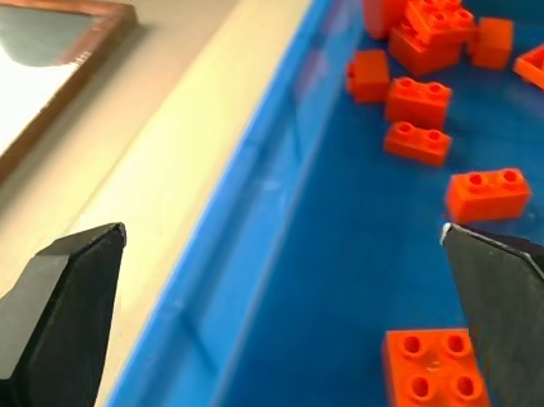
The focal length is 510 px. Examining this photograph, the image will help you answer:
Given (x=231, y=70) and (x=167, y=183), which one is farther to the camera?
(x=231, y=70)

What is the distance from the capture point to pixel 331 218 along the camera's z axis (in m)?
0.245

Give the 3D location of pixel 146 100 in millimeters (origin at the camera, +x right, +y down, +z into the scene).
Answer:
(-78, -64, 309)

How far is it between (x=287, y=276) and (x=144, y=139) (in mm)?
122

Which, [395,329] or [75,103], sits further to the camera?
[75,103]

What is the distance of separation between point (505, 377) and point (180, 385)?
110 millimetres

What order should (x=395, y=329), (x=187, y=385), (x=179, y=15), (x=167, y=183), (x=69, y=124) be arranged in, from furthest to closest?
(x=179, y=15) → (x=69, y=124) → (x=167, y=183) → (x=395, y=329) → (x=187, y=385)

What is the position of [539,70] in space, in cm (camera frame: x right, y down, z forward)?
(14.6, -7.3, 28.4)

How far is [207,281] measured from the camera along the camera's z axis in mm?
173

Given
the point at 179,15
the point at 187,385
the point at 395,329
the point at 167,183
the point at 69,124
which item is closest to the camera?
the point at 187,385

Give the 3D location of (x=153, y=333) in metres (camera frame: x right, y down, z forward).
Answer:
(-0.036, 0.040, 0.151)

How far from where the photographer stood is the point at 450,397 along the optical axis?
17.6 centimetres

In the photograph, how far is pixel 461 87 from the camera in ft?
0.978

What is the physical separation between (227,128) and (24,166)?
0.384 feet

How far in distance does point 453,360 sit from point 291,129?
0.119 meters

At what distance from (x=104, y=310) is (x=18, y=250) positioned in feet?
0.599

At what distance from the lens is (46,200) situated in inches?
10.27

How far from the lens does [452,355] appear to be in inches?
7.13

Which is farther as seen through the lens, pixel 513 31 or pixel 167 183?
pixel 513 31

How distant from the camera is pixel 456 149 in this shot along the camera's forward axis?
268 millimetres

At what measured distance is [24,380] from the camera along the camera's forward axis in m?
0.059

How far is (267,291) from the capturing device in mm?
221
